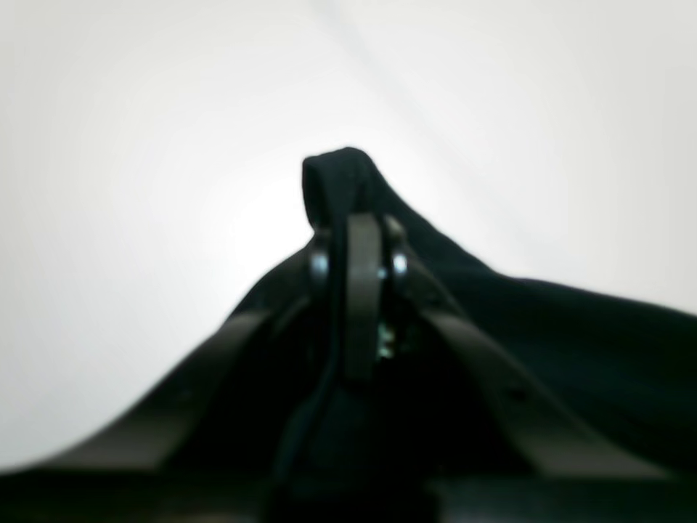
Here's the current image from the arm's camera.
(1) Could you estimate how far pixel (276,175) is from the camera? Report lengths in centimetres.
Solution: roughly 17.4 centimetres
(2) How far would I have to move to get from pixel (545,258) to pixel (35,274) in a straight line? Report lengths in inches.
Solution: roughly 8.2 inches
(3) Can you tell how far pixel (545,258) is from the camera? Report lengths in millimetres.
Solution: roughly 176 millimetres
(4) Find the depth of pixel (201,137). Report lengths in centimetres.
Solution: roughly 17.5 centimetres
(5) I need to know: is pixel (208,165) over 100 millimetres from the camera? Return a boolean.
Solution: true
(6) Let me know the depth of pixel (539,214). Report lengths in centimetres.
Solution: roughly 18.3 centimetres
